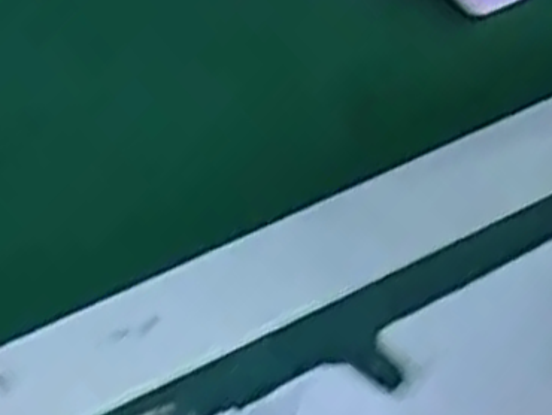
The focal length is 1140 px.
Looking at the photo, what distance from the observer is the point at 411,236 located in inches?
17.38

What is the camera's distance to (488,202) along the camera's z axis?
0.459 metres

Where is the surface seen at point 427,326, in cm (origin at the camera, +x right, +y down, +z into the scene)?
(5.1, 4.0, 38.5)

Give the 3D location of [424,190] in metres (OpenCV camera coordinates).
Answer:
(0.059, -0.007, 0.453)

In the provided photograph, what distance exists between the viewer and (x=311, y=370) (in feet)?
1.218

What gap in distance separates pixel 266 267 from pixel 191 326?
41 millimetres

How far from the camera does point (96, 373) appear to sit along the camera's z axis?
0.384m

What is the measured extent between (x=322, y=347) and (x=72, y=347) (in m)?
0.086

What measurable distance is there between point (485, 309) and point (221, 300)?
3.71 inches

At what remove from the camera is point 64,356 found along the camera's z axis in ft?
1.280

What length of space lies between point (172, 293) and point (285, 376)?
0.055 meters

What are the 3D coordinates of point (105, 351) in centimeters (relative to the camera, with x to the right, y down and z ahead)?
(-5.9, 4.9, 39.2)

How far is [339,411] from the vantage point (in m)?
0.363

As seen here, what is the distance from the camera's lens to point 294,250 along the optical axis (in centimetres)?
43.0

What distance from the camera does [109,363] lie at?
1.273ft

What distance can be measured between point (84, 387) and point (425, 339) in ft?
0.378

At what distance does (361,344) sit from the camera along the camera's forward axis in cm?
38.6

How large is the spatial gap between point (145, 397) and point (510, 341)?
0.122 metres
